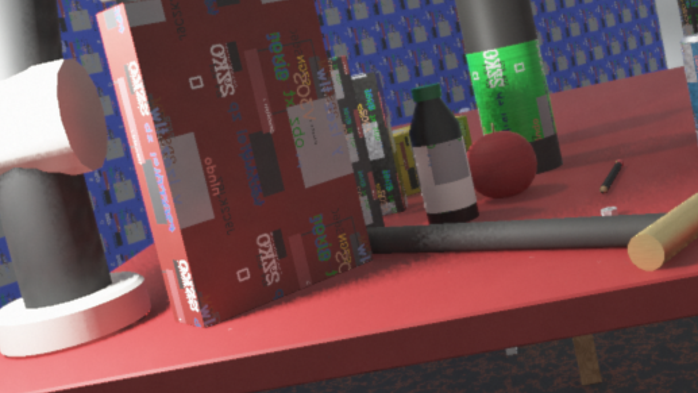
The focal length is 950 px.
Prompt: At what distance from the camera does the bottle at x=504, y=45 appear?
Response: Depth: 1.091 m.

Prompt: At what distance from the camera does pixel x=575, y=353 appear?
Response: Depth: 2.779 m.

Prompt: At what distance from the camera does the box at x=236, y=143 appear?
Response: Depth: 0.794 m.

